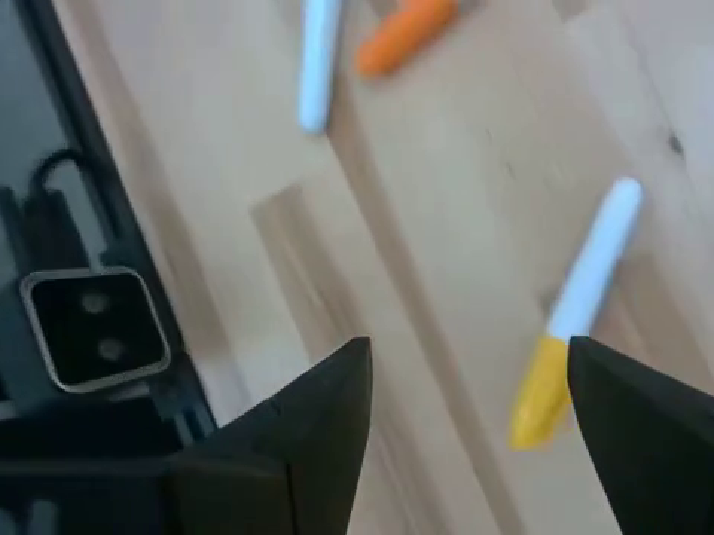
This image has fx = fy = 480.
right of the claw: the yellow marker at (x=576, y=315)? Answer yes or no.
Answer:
Yes
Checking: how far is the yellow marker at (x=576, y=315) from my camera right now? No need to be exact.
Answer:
The depth is 14 cm.
